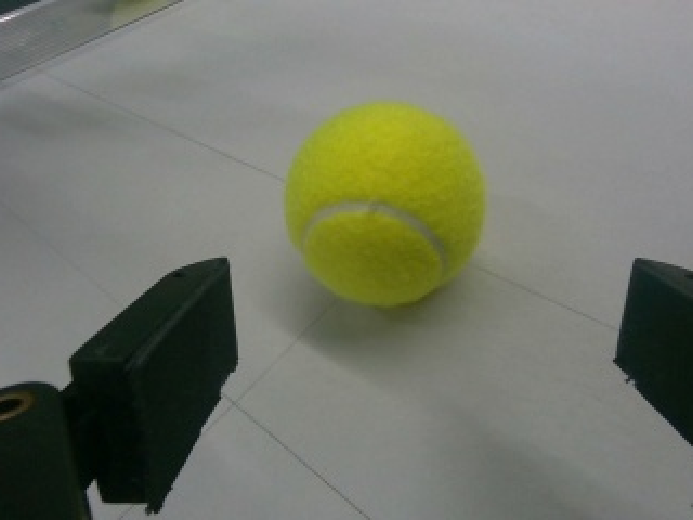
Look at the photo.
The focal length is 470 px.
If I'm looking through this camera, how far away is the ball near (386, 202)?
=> 13 cm
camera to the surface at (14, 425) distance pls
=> 6 cm
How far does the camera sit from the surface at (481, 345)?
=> 15 cm
